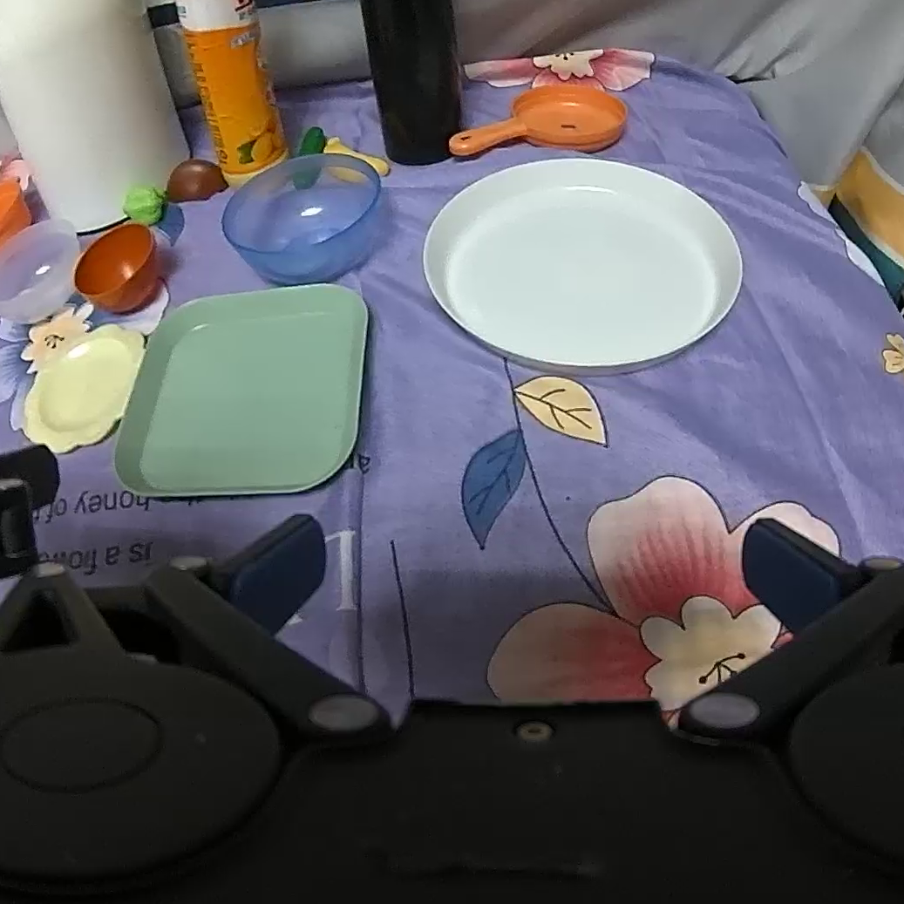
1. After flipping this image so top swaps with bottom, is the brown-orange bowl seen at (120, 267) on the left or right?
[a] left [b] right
a
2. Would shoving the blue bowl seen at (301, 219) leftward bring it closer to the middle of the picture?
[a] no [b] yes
a
